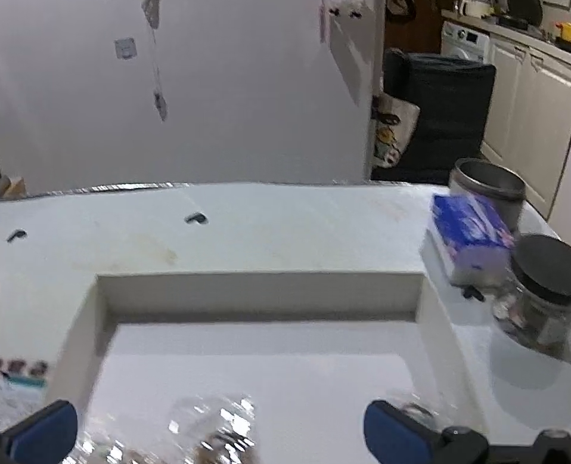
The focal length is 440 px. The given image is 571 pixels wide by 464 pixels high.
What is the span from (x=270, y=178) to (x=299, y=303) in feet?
3.06

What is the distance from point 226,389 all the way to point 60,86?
44.08 inches

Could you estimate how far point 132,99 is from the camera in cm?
116.7

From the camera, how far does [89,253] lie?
512mm

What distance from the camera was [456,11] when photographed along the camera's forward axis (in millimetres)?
2635

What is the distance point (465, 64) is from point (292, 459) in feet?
4.27

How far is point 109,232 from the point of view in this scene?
1.807 ft

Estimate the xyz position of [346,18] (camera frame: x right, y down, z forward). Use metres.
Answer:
(0.176, -0.573, 1.083)

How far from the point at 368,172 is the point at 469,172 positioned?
2.549 ft

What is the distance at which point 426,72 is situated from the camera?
4.009ft

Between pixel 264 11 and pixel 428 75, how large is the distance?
508mm

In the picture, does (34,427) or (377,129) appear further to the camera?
(377,129)

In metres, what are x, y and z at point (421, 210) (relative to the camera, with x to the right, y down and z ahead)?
(0.195, -0.034, 0.615)

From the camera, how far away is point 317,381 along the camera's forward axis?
14.16 inches

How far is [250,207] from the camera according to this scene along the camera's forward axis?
60.7 cm

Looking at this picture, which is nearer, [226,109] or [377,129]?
[226,109]

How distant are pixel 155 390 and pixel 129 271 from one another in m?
0.18

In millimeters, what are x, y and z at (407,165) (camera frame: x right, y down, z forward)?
(393, -219, 1383)

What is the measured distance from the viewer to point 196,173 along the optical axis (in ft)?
4.24

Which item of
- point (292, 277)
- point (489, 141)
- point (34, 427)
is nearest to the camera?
point (34, 427)

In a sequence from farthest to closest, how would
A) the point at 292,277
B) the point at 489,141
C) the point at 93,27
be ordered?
the point at 489,141 → the point at 93,27 → the point at 292,277

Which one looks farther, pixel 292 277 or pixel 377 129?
pixel 377 129

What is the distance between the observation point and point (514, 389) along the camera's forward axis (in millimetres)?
357
